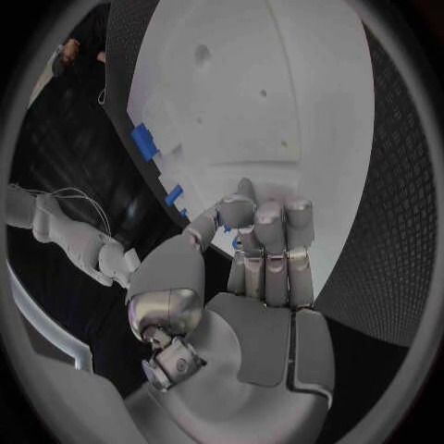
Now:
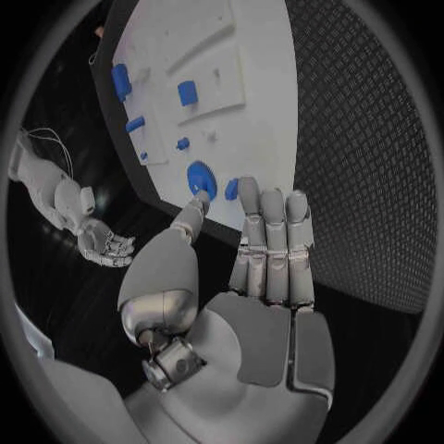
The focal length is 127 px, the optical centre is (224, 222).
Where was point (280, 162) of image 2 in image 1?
[321, 265]
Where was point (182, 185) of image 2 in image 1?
[226, 240]
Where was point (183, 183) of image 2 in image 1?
[227, 240]
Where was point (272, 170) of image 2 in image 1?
[313, 267]
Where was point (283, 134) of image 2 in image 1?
[328, 254]
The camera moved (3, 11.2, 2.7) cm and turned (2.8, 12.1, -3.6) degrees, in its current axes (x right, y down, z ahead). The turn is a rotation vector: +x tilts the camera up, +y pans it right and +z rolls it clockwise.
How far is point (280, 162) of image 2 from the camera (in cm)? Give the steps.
Same point in image 1: (321, 265)
Lens distortion: too large to triangulate
Depth by eye ≈ 12.6 cm
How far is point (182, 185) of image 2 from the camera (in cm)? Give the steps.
Same point in image 1: (226, 240)
Lens distortion: too large to triangulate
Depth by eye ≈ 26.4 cm
